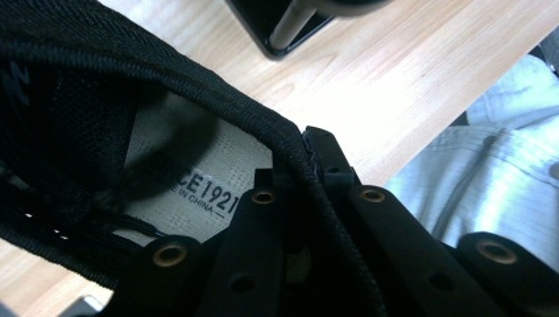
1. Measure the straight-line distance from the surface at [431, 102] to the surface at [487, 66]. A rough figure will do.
8 centimetres
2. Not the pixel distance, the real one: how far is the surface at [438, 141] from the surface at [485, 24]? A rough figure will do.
13 centimetres
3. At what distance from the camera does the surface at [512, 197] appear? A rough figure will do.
29 centimetres
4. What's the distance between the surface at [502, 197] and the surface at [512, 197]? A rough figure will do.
1 centimetre
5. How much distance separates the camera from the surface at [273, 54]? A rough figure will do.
23 centimetres
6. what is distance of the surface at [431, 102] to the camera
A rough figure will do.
28 centimetres
